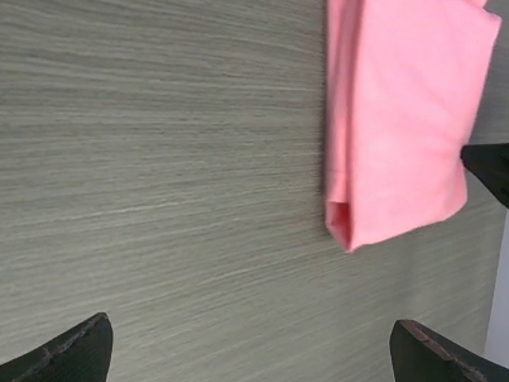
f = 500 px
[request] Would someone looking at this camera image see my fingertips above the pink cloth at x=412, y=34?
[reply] no
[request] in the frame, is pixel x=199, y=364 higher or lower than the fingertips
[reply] lower
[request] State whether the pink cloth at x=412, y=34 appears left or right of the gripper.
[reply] right
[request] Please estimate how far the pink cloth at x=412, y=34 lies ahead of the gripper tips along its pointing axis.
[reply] roughly 29.0 cm
